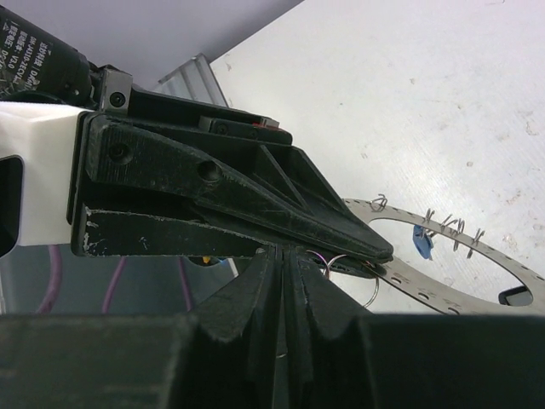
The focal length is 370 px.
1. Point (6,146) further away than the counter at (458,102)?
No
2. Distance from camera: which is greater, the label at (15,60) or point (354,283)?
point (354,283)
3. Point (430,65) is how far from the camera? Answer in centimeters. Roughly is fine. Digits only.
48
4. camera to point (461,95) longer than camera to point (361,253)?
Yes
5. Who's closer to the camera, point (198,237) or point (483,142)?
point (198,237)
